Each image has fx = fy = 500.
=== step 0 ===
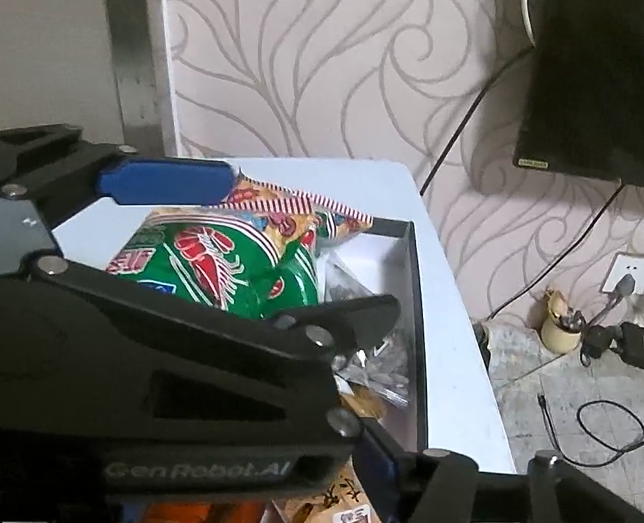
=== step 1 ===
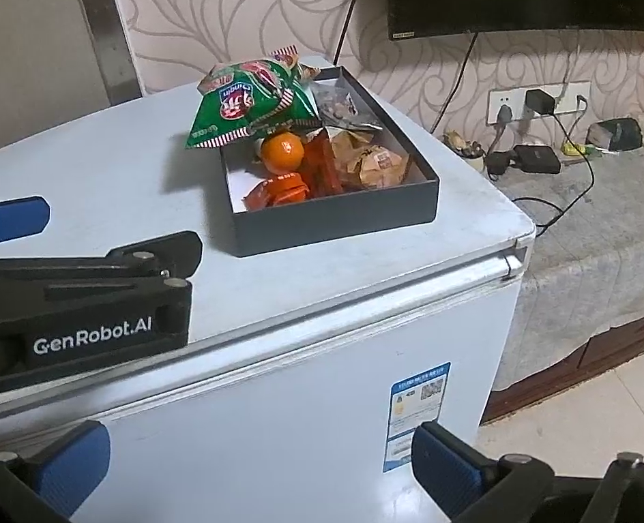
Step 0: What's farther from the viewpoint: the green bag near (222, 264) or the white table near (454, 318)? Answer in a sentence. The white table is further.
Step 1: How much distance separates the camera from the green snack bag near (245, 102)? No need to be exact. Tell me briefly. Roughly 435 mm from the viewpoint.
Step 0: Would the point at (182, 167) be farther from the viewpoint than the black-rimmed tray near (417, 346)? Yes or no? no
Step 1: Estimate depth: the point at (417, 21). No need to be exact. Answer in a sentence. The depth is 846 mm.
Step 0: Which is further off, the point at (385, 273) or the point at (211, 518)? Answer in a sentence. The point at (385, 273) sits farther back.
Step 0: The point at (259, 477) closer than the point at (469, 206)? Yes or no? yes
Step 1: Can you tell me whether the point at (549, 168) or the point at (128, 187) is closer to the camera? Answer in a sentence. The point at (128, 187) is closest.
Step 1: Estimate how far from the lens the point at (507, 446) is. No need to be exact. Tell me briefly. Close to 1116 mm.
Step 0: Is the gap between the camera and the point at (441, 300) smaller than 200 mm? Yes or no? no
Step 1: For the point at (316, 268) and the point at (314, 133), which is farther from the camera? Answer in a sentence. The point at (314, 133) is the farther one.
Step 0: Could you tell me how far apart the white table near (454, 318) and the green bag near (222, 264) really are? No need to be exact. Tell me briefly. Somewhere around 196 mm.
